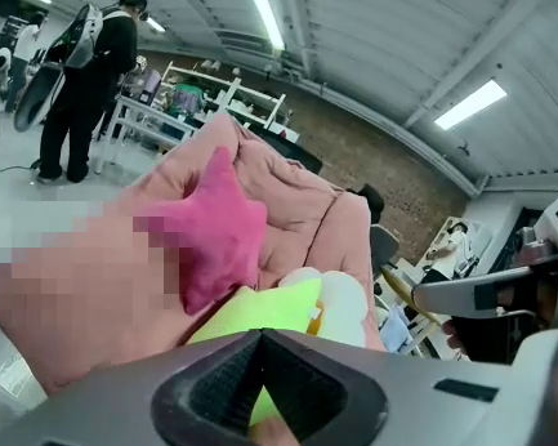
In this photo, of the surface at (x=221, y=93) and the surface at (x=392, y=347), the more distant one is the surface at (x=221, y=93).
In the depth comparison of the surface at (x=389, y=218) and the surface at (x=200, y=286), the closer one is the surface at (x=200, y=286).
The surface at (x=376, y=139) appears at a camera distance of 328 centimetres.
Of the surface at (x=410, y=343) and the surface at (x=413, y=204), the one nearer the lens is the surface at (x=410, y=343).
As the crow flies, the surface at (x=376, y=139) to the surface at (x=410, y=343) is 356 centimetres.
